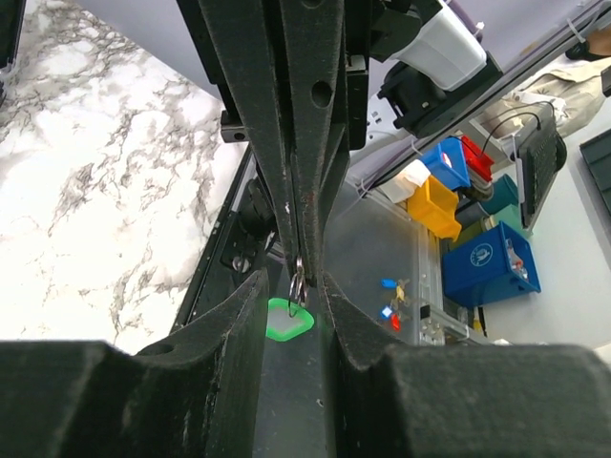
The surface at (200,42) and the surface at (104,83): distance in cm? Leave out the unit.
60.7
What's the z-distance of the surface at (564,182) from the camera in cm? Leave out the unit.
245.1
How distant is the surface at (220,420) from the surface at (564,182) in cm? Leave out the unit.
295.9
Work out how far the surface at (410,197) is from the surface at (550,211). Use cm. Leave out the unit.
192.8
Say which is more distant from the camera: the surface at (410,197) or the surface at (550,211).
surface at (550,211)
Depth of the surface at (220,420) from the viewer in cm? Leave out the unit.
7.0
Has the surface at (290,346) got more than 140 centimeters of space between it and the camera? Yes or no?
No
